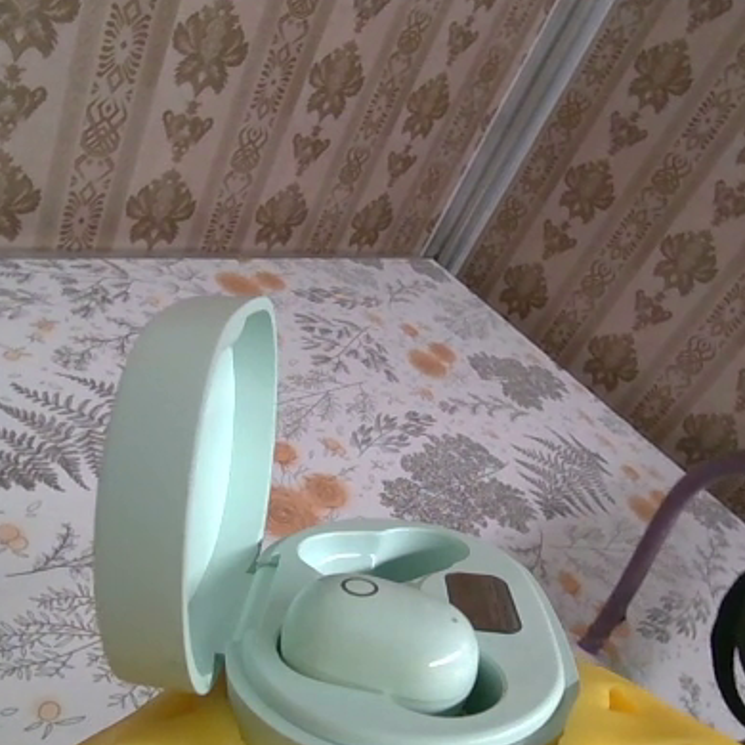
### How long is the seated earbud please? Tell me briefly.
I'd put the seated earbud at 0.021 metres.

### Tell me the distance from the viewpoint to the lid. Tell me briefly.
Around 0.062 metres.

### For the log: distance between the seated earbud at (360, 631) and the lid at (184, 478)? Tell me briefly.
I'd say 0.026 metres.

